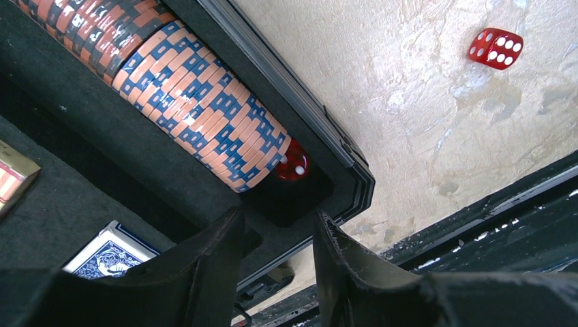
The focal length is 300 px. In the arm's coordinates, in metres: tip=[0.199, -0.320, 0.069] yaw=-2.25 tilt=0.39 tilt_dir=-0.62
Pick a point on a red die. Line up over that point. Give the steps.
Red die: pixel (496, 45)
Going straight down, the gripper lands at: (280, 191)
Offset right in the image ≈ 0.109 m
Offset up in the image ≈ 0.078 m
Image right, in the arm's axes = (cos(yaw), sin(yaw)) = (cos(-2.25), sin(-2.25)) = (-0.628, -0.778)
Image up, in the arm's axes = (-sin(yaw), cos(yaw)) = (0.778, -0.628)
Move = offset right · image right + offset up · image up = 0.109 · (-0.628, -0.778) + 0.078 · (0.778, -0.628) = (-0.008, -0.134) m
Target = tip + move = (0.199, -0.320) + (-0.008, -0.134) = (0.191, -0.454) m
Distance to move = √((-0.008)² + (-0.134)²) = 0.134 m
Lined up to begin with (within 0.02 m)? 0.134 ≥ 0.02, so no
